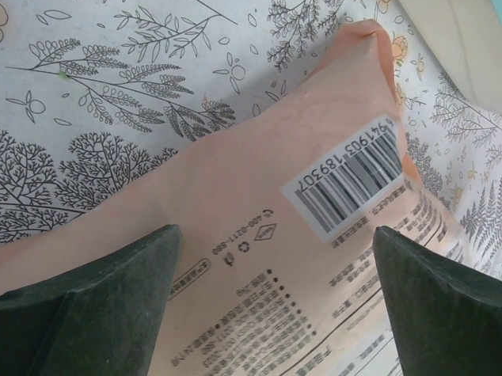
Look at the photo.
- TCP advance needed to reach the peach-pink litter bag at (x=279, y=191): 2.1 centimeters
